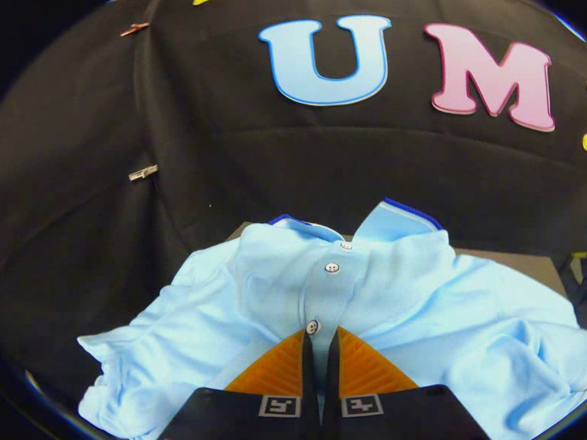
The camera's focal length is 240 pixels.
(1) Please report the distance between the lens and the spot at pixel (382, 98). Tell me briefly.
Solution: Roughly 19.5 inches.
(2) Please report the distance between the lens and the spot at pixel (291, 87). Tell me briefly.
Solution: Roughly 21.9 inches.
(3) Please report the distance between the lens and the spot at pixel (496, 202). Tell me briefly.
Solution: Roughly 20.2 inches.
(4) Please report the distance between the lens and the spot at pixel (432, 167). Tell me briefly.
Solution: Roughly 21.7 inches.
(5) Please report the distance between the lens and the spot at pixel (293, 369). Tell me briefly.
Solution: Roughly 3.8 inches.
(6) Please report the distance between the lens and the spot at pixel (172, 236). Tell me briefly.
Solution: Roughly 37.7 inches.
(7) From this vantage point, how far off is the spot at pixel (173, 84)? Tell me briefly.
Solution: Looks like 25.6 inches.
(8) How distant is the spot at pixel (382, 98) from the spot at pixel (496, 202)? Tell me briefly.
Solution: Close to 18.6 inches.
